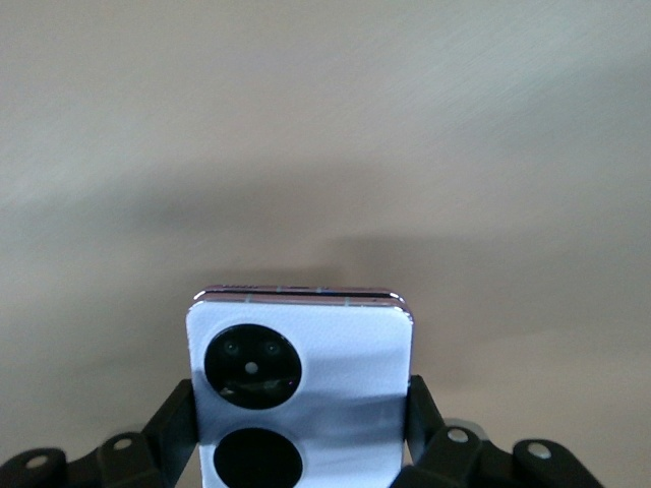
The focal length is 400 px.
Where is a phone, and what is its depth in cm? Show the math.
Pixel: (301, 366)
Opposite edges: (193, 386), (407, 386)
Span in the image = 407 - 193 = 214 px
True span ≈ 7.0 cm
Distance = focal length * true span / span in the image = 400 * 7.0 / 214 = 13.1 cm
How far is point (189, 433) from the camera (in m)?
0.137
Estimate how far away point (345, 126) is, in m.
0.180
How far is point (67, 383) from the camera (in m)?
0.220
